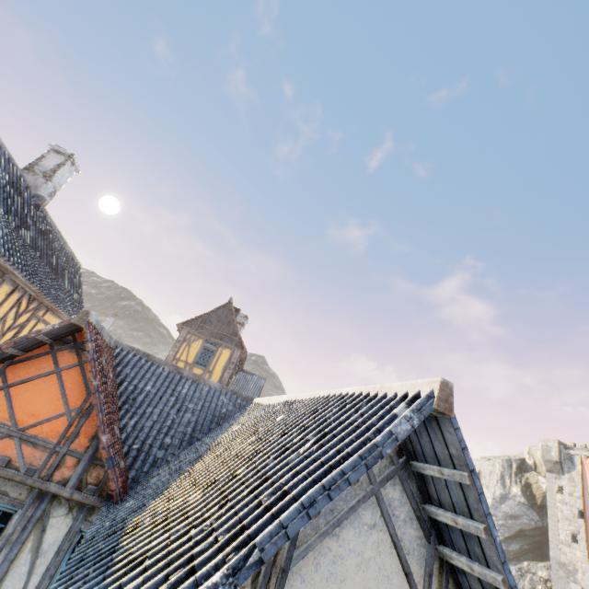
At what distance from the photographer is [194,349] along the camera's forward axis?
19047 millimetres

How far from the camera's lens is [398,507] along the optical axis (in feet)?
10.6

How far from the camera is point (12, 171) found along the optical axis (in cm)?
895

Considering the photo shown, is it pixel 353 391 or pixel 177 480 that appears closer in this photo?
pixel 353 391

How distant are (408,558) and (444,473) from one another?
40.1 inches

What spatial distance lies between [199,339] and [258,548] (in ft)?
60.5

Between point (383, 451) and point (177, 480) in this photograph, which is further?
point (177, 480)

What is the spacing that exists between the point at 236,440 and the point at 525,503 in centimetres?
3816

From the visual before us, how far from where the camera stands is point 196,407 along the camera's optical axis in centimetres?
844

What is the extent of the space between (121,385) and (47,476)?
8.46 feet

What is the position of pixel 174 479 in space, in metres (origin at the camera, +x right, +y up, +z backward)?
(-2.03, -3.12, -4.98)

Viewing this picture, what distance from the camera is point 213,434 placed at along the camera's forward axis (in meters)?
7.41

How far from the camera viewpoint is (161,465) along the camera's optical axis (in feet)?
22.0

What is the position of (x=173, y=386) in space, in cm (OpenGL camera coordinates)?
(-354, -268, -862)

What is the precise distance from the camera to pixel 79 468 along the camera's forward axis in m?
5.62

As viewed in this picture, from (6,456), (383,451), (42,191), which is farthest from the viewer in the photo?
(42,191)

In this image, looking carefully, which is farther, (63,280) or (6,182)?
(63,280)

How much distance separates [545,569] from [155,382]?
3805 centimetres

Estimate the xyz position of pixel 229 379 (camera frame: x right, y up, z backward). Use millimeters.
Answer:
(-4189, -5497, -19016)

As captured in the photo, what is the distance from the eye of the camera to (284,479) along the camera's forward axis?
2686 millimetres

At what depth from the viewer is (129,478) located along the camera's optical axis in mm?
6184

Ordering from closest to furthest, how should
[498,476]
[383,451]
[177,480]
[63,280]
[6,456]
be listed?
1. [383,451]
2. [177,480]
3. [6,456]
4. [63,280]
5. [498,476]

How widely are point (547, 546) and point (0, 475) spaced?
41136mm
